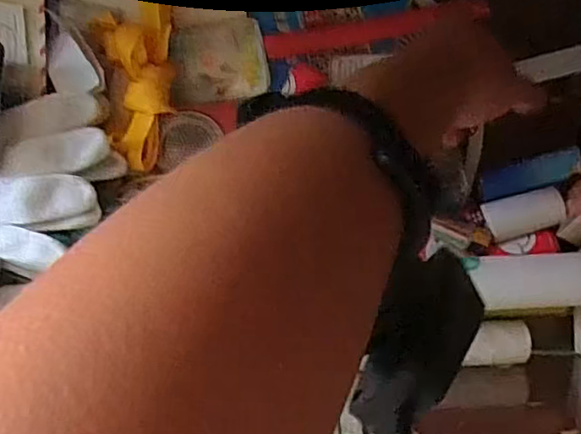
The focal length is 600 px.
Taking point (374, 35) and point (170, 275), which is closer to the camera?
point (170, 275)

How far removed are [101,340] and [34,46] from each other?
39.0 cm

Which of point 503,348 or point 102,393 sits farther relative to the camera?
point 503,348

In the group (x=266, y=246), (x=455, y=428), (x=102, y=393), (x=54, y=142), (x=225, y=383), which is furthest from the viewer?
(x=455, y=428)

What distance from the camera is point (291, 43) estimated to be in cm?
45.6

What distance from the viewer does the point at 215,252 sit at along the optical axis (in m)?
0.121

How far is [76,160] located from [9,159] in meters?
0.046

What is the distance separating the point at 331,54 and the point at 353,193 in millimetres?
307

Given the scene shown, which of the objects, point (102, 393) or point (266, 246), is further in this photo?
point (266, 246)

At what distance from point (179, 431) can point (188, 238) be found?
36 mm

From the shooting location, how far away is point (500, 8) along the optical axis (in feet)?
1.476

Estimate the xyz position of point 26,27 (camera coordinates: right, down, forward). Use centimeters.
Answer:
(-18.7, -13.5, 42.5)

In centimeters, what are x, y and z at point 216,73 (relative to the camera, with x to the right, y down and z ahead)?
(-5.6, -10.8, 45.1)

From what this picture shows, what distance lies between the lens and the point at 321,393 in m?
0.153

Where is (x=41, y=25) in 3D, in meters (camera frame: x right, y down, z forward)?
(-0.177, -0.136, 0.426)

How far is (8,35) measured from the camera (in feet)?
1.388

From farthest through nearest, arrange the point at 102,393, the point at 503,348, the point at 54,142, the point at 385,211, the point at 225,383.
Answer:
1. the point at 503,348
2. the point at 54,142
3. the point at 385,211
4. the point at 225,383
5. the point at 102,393

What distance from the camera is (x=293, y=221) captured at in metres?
0.149

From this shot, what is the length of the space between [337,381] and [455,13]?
1.201 feet

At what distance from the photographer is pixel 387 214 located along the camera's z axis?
183mm

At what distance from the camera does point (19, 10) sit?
1.397 feet

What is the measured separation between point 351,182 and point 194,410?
8.5 cm

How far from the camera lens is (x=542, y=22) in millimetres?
457
